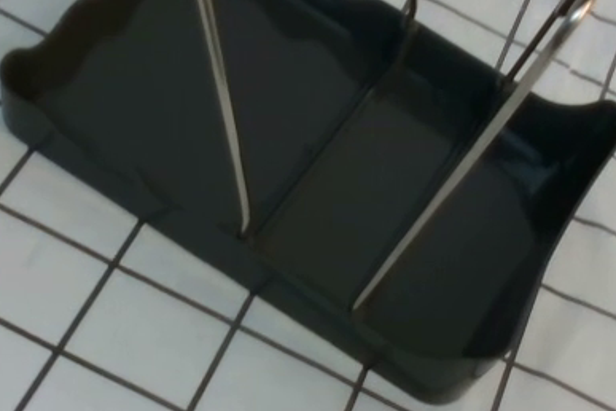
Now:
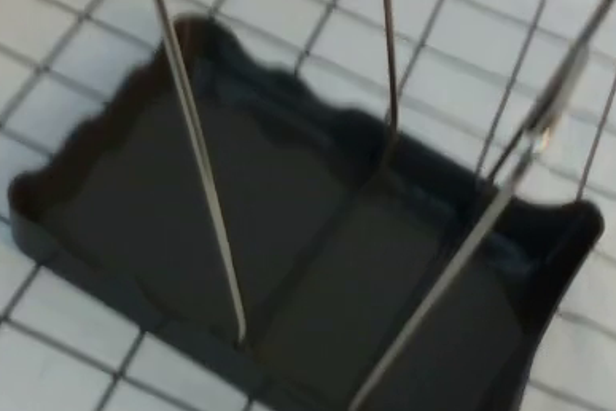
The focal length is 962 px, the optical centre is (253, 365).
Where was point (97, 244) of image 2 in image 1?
[93, 129]
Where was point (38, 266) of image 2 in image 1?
[31, 151]
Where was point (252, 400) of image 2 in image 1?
[253, 295]
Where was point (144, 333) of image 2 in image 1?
[141, 223]
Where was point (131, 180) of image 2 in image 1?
[130, 65]
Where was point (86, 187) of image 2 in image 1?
[83, 70]
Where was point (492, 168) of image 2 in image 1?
[513, 65]
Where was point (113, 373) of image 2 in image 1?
[108, 262]
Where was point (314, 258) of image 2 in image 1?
[320, 153]
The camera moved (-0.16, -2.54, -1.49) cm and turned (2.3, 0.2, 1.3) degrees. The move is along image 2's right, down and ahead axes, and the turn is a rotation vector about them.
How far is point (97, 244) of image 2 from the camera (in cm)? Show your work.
In image 1: (93, 129)
Lens distortion: small
With the camera's turn undone = (93, 129) rotated by (-2.3, -0.2, -1.3) degrees = (86, 173)
Parallax in y = 173 − 244 = -71 px
Pixels from centre = 173 − 365 = -192 px
Depth = (focal length × move down − pixels from centre × move ahead) ÷ parallax = (962 × (-2.54) − (-192) × (-1.49)) ÷ (-71) = (-2443.48 − 286.08) ÷ (-71) = -2729.56 ÷ (-71) = 38.4 cm
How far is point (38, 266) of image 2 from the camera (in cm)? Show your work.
In image 1: (31, 151)
Lens distortion: small
With the camera's turn undone = (31, 151) rotated by (-2.3, -0.2, -1.3) degrees = (25, 196)
Parallax in y = 196 − 266 = -70 px
Pixels from centre = 196 − 365 = -169 px
Depth = (focal length × move down − pixels from centre × move ahead) ÷ parallax = (962 × (-2.54) − (-169) × (-1.49)) ÷ (-70) = (-2443.48 − 251.81) ÷ (-70) = -2695.29 ÷ (-70) = 38.5 cm
